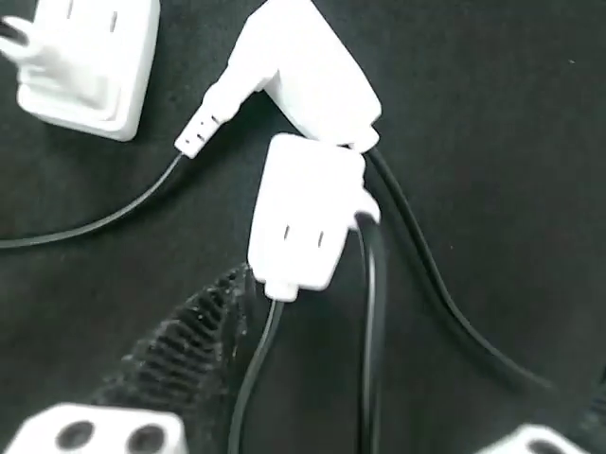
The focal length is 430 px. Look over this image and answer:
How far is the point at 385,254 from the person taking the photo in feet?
0.539

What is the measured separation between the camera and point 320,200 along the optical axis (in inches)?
5.16

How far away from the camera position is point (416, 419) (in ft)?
0.550

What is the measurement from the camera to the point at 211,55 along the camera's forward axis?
5.83 inches

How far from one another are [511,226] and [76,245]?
0.536 feet

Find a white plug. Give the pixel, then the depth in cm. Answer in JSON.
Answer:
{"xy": [303, 77], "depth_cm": 13.5}

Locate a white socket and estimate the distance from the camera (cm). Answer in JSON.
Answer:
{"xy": [303, 213], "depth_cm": 13.0}

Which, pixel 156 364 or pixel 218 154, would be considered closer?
pixel 156 364

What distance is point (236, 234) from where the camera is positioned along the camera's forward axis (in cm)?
15.2

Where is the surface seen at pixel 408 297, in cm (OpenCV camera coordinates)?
(4.3, 3.0, 16.6)

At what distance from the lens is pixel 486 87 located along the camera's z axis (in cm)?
17.3

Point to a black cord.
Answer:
[369, 285]

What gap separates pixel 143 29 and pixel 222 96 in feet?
0.100

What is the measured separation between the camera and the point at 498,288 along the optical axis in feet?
0.574

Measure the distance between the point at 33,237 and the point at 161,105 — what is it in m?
0.059

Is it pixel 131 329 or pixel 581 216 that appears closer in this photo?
pixel 131 329

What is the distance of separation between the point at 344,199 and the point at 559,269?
0.111m

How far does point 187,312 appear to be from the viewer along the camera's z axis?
0.105 metres

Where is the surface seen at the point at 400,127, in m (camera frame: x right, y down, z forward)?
(0.039, -0.036, 0.165)

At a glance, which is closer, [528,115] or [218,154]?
[218,154]
